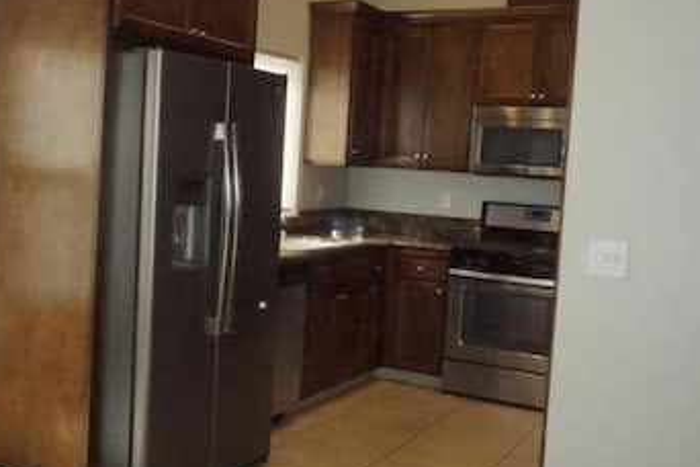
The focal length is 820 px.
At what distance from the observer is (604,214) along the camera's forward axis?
8.89 ft

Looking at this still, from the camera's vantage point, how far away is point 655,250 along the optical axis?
2.65 m

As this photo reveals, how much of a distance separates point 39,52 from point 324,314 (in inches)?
95.9

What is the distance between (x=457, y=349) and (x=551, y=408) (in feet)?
8.49

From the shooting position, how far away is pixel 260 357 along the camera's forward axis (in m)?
3.71

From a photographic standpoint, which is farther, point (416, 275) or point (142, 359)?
point (416, 275)

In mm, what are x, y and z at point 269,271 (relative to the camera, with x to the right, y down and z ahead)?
(-372, 172, 3720)

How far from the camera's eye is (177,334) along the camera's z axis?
3.17 m

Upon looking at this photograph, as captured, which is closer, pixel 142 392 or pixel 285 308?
pixel 142 392

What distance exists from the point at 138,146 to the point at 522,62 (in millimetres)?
3199

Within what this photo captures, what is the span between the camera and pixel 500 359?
5.28 meters

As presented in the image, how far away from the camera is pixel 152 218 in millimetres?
3015

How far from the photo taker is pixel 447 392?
545 centimetres

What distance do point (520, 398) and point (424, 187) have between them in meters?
1.69

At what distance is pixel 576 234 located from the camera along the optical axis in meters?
2.75

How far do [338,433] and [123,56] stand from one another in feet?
8.04

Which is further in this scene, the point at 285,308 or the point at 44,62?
the point at 285,308

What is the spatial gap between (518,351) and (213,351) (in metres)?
2.46

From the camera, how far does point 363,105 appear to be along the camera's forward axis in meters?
5.69

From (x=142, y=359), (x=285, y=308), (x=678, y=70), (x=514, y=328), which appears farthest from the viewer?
(x=514, y=328)

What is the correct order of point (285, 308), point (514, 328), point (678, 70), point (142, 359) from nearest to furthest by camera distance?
point (678, 70) → point (142, 359) → point (285, 308) → point (514, 328)

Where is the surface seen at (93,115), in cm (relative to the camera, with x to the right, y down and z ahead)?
(-97, -44, 299)

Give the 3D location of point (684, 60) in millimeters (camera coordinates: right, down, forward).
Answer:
(1011, -528, 2591)
